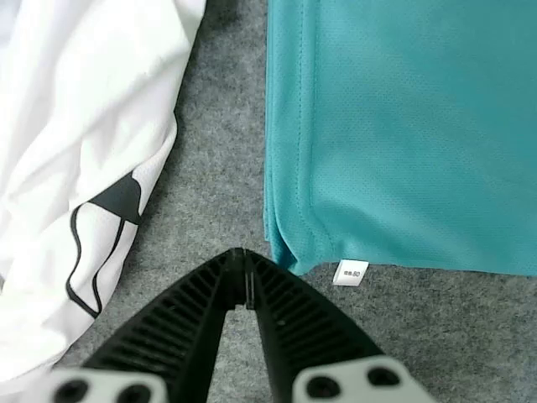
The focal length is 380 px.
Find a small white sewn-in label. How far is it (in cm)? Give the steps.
Location: (351, 273)
Opposite edges: (334, 272), (364, 274)
Size in the image = √((364 - 334)² + (274 - 272)²) = 30 px
Real size ≈ 1.5 cm
Depth = focal length × real size / size in the image = 380 × 1.5 / 30 = 19.0 cm
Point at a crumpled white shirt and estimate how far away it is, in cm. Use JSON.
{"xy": [75, 126], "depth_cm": 14.1}
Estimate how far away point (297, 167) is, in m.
0.17
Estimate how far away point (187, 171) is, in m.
0.18
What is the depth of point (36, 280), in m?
0.16
